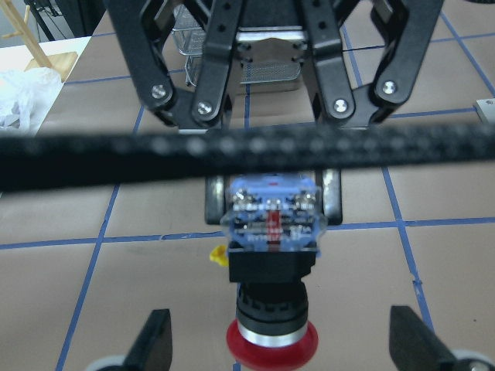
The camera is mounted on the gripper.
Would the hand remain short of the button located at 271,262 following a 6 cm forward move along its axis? No.
